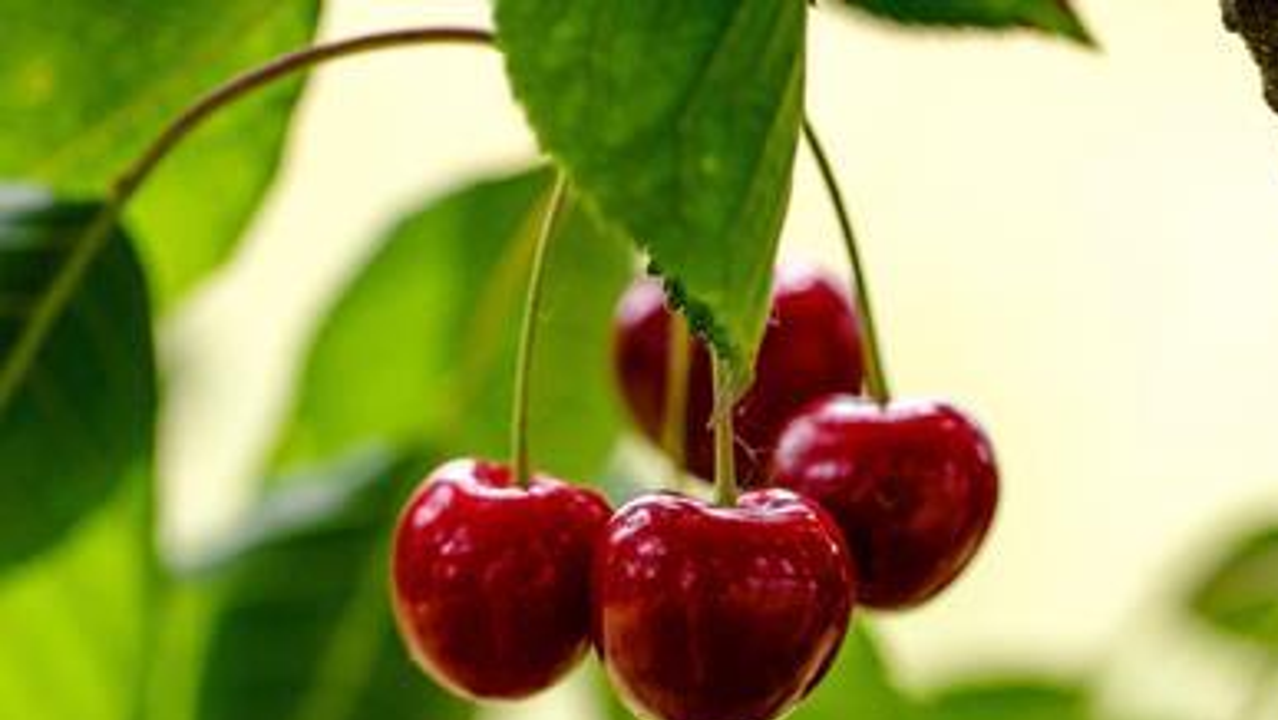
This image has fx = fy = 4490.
Q: Ignore everything else; how wide is the cluster of cherry seen at x=685, y=553?
A: Around 5.6 centimetres, I'd say.
Q: What's the range from the camera to the red cherry seen at x=721, y=609?
A: About 39.0 centimetres.
